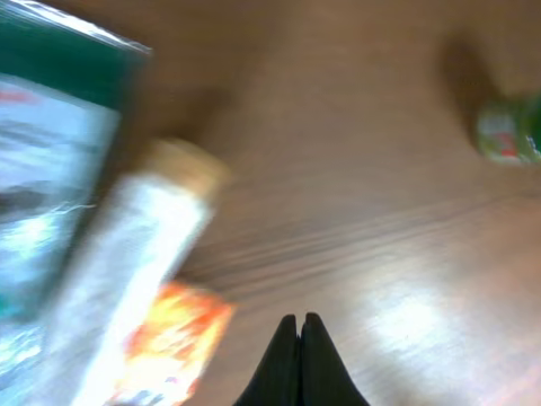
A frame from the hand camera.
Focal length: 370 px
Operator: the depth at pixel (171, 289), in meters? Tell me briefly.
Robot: The camera is 0.247 m from pixel (171, 289).
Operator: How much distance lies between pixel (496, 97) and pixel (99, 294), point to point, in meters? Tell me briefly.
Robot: Estimated: 0.400 m.
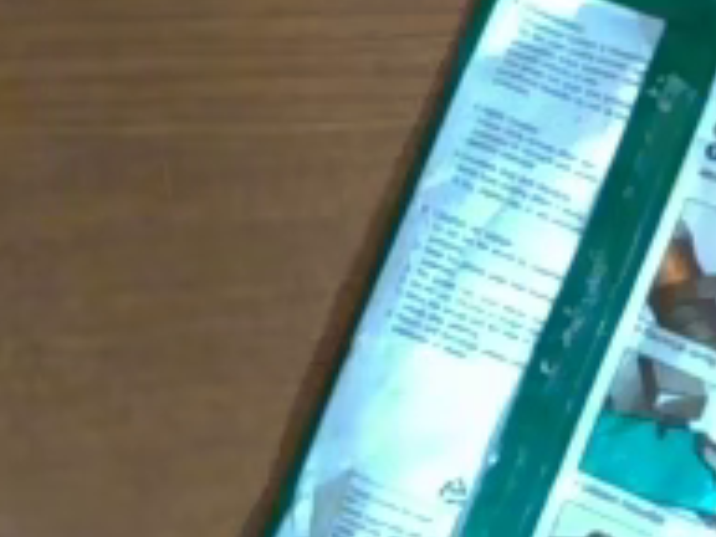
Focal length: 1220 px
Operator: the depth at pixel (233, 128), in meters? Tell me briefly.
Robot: The camera is 0.367 m from pixel (233, 128).
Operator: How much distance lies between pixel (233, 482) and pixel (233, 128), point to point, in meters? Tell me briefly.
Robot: Estimated: 0.105 m.
